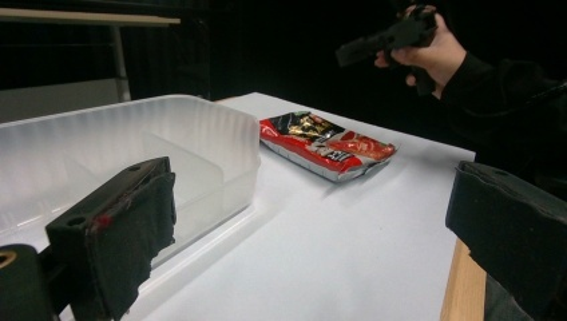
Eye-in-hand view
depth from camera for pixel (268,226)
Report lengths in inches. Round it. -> 12
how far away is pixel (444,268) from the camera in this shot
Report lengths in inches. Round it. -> 10
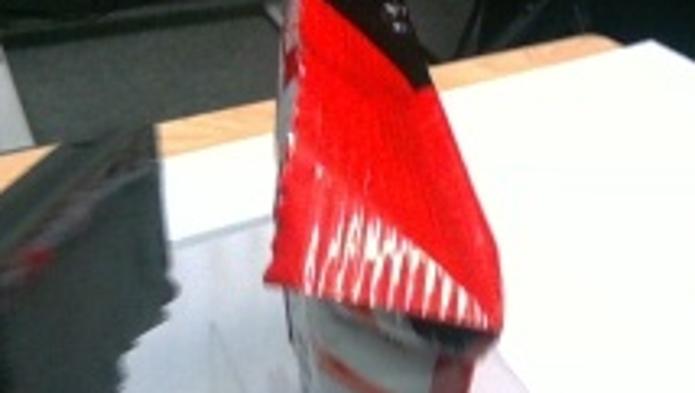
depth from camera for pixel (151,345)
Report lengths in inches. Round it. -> 10
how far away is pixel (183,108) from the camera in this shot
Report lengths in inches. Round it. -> 63
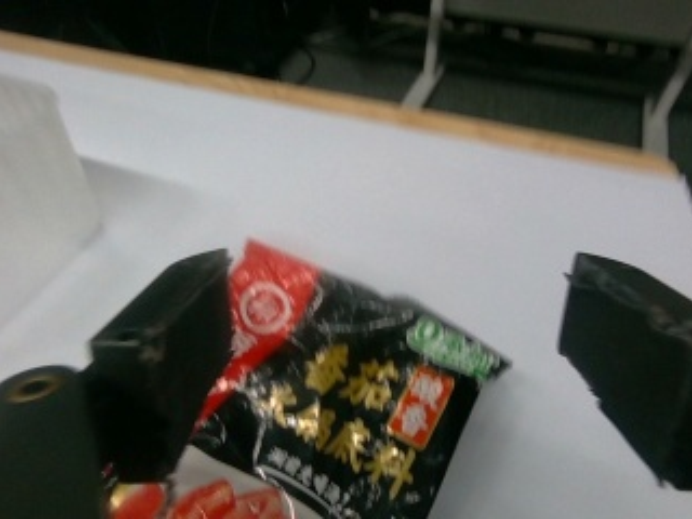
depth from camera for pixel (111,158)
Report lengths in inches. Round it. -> 14
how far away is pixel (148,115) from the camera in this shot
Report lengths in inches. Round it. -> 16
